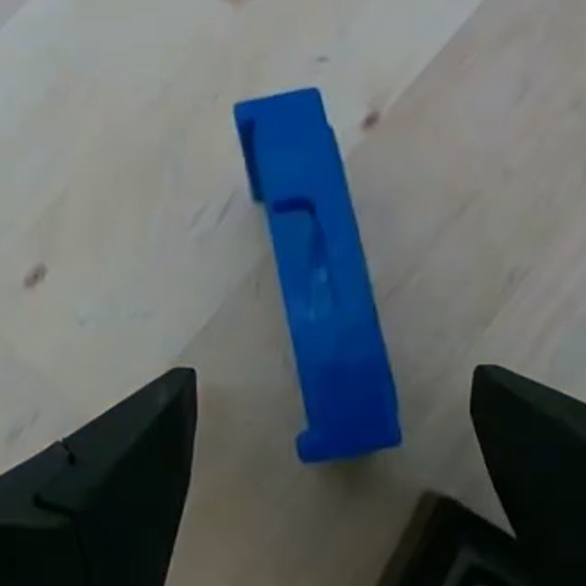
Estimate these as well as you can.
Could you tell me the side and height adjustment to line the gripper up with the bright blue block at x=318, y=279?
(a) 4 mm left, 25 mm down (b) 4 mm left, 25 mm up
b
